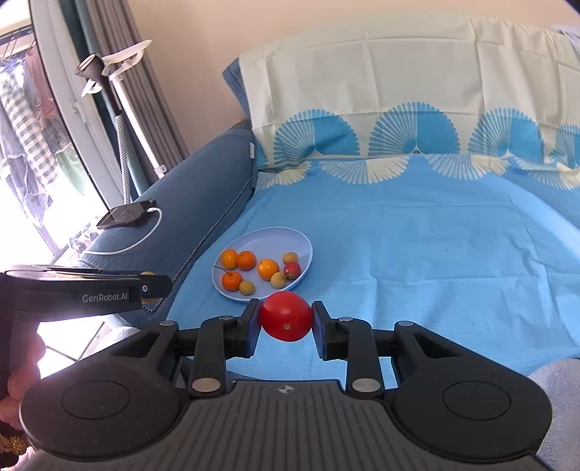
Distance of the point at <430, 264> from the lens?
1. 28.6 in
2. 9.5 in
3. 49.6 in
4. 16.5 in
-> 4. 16.5 in
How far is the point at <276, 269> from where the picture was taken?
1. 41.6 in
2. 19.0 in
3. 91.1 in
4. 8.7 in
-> 2. 19.0 in
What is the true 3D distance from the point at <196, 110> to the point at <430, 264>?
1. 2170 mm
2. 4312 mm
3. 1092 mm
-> 3. 1092 mm
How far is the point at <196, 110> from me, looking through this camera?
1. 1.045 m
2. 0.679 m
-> 1. 1.045 m
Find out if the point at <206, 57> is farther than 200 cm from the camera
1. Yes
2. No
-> 2. No
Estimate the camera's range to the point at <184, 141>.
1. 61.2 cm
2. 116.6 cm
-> 2. 116.6 cm
